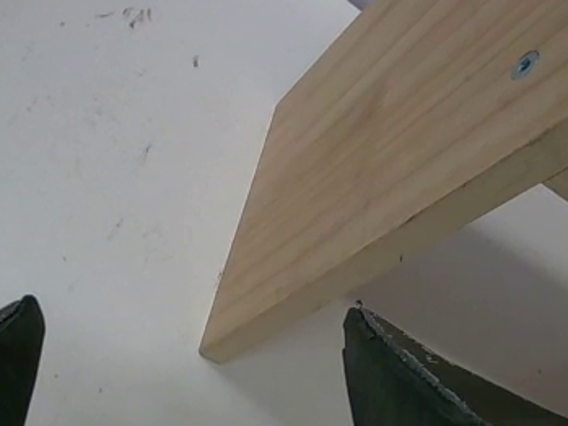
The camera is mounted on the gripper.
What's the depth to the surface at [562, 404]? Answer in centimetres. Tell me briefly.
Looking through the camera, the surface at [562, 404] is about 47.4 cm away.
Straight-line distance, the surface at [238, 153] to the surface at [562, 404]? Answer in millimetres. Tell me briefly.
The distance separating the surface at [238, 153] and the surface at [562, 404] is roughly 296 mm.
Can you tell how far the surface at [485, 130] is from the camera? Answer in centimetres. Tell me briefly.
The camera sees the surface at [485, 130] at a depth of 20.5 cm.
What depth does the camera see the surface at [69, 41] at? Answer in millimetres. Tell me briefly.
The surface at [69, 41] lies at roughly 376 mm from the camera.
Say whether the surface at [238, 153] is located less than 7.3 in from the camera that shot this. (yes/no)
no
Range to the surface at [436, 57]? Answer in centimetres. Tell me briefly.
From the lens, the surface at [436, 57] is about 26.4 cm away.
